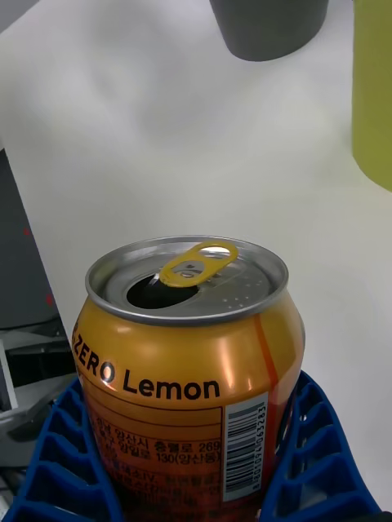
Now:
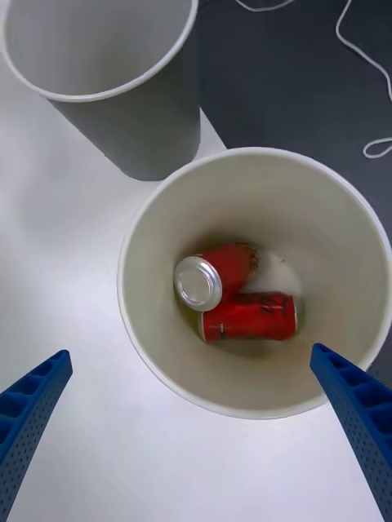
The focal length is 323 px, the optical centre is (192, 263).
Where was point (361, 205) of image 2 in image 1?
out of view
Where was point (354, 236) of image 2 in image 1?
out of view
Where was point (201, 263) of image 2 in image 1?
out of view
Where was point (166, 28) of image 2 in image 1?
out of view
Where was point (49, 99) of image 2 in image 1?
out of view
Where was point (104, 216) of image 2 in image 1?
[226, 108]
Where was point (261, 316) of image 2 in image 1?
out of view
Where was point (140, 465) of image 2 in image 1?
[323, 357]
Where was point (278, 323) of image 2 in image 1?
out of view
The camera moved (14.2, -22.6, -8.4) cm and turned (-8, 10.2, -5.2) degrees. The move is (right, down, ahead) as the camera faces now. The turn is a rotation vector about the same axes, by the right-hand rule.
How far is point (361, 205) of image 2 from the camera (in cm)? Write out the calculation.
In image 1: out of view, so can't triangulate
Estimated depth ≈ 24.8 cm
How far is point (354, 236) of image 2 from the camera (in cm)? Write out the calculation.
In image 1: out of view, so can't triangulate
Estimated depth ≈ 27.8 cm
